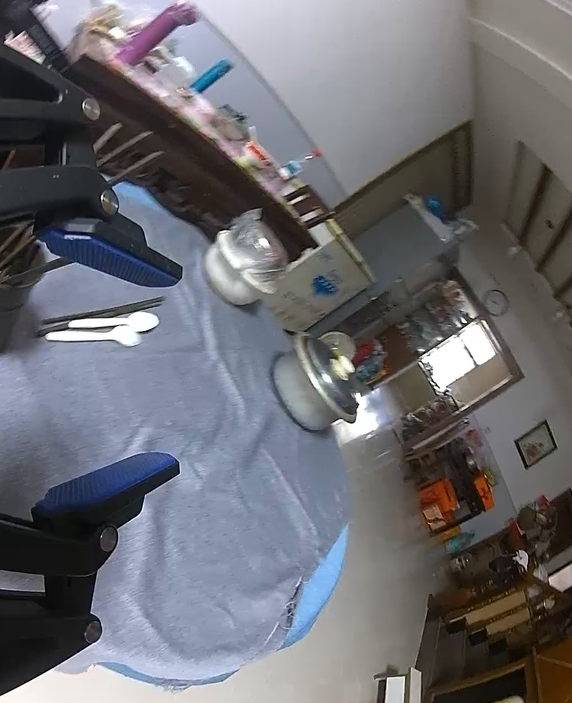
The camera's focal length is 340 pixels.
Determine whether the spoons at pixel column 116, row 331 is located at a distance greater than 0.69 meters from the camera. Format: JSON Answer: {"answer": false}
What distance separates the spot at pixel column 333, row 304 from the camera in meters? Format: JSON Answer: {"answer_m": 2.81}
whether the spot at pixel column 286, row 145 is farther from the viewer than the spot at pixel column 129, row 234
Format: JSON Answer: {"answer": true}
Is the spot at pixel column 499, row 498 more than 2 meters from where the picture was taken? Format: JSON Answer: {"answer": true}
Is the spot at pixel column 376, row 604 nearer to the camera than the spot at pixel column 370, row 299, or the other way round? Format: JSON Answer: {"answer": "spot at pixel column 376, row 604"}
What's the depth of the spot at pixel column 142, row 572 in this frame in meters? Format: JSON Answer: {"answer_m": 0.23}
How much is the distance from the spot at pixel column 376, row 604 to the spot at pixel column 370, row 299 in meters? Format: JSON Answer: {"answer_m": 2.51}
